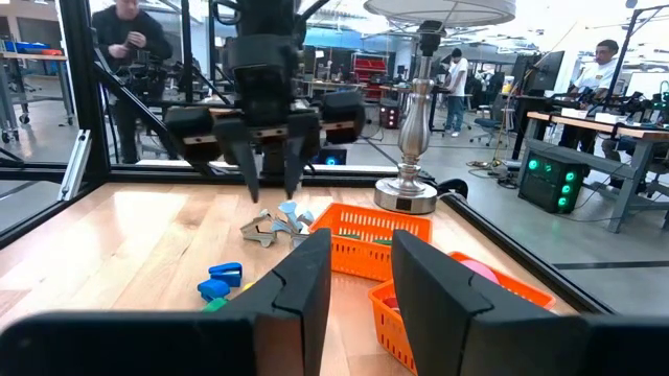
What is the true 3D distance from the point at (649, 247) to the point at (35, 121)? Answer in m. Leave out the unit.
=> 6.23
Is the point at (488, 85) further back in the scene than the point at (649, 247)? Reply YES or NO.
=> YES.
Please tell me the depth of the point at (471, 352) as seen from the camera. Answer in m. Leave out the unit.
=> 0.06
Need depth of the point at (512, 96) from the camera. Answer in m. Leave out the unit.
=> 3.80
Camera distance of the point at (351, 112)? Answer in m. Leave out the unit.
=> 0.33
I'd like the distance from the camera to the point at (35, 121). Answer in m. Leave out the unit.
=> 4.02
